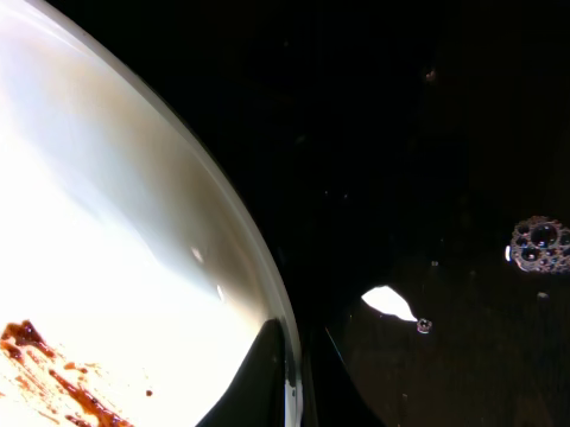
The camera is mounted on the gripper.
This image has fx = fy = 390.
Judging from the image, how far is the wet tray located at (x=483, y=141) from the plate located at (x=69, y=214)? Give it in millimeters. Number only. 99
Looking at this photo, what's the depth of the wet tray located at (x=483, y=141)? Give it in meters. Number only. 0.076
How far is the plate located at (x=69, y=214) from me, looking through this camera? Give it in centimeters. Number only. 9.9
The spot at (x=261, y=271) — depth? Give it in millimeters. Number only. 93
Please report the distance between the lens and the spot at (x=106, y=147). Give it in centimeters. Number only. 8.9
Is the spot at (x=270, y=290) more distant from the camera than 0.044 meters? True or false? True.
